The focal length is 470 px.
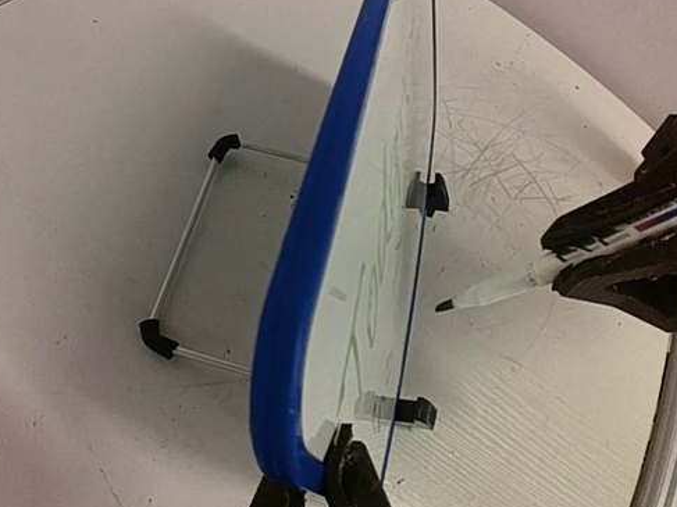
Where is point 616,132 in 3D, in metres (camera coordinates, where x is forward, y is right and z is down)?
(0.526, 0.361, -0.150)

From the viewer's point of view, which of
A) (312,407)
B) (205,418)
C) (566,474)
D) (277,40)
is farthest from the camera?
(277,40)

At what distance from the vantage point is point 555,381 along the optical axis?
320 mm

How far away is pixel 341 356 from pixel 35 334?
22.2 cm

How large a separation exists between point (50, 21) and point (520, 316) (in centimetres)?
47.2

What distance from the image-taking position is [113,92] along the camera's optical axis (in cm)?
32.2

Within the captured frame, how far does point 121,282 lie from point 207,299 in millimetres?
53

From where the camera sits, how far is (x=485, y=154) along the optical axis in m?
0.413

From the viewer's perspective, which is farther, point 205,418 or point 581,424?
point 581,424

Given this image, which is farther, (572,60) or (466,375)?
(572,60)

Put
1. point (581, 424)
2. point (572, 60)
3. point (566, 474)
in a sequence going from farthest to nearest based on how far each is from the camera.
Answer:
point (572, 60) > point (581, 424) > point (566, 474)

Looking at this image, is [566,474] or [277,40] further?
[277,40]

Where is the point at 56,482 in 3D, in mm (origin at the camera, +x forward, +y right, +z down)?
(197, -144, 122)

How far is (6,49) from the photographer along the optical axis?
309mm

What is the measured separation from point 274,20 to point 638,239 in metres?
0.400

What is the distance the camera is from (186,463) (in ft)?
0.740

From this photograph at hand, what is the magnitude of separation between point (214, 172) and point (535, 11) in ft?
1.811

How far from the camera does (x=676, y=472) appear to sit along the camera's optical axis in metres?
0.300

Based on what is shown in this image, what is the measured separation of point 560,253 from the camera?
137 mm

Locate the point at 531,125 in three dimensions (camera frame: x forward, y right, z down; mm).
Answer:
(463, 207, -133)

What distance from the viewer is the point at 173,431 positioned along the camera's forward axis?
23.1 centimetres

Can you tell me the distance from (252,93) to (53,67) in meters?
0.170

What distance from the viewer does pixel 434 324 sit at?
0.313m
